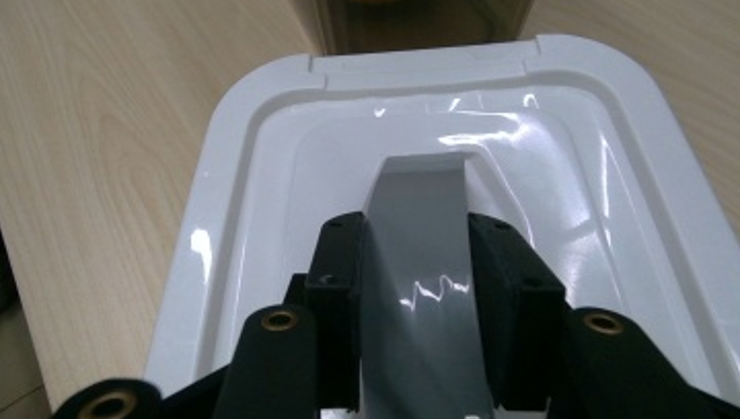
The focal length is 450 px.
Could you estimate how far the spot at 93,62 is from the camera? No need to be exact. Its depth is about 12 in.
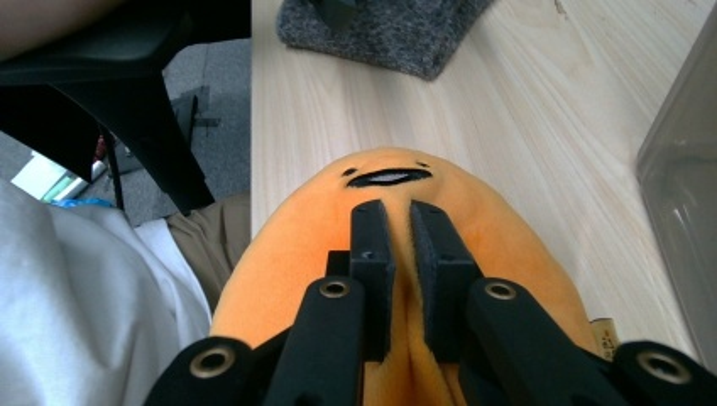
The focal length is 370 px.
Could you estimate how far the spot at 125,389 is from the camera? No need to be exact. Its depth is about 9 in.
